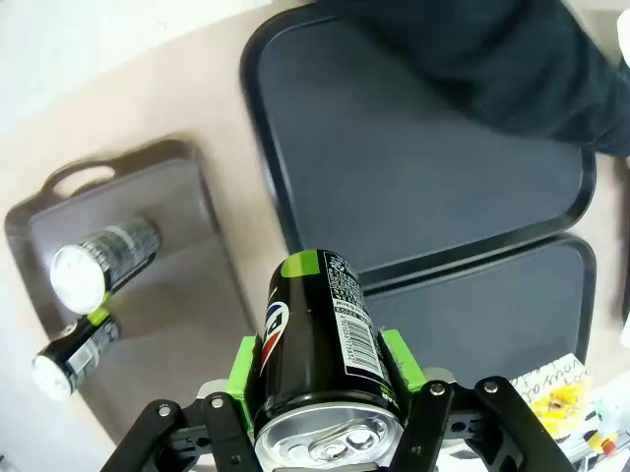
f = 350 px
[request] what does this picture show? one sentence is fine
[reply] it's a close view of a gripper holding a dark drink can over a light surface with several trays.
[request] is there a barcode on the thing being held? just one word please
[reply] yes
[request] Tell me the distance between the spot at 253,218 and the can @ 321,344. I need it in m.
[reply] 0.233 metres
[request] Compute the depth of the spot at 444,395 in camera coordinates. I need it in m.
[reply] 0.093 metres
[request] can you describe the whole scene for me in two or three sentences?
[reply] a gripper with green pads is holding a black can above a light surface with some trays on it. two dark trays sit in the middle and on the right, and a brownish-grey tray on the left has two cylindrical containers lying on it. someone's dark sleeve reaches in from the top right.
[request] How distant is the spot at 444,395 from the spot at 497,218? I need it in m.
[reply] 0.286 metres
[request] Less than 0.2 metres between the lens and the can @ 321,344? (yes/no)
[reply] Yes
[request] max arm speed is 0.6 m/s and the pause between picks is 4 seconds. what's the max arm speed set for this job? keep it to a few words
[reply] 0.6 m/s
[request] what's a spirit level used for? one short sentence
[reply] it shows whether a surface is level or upright.
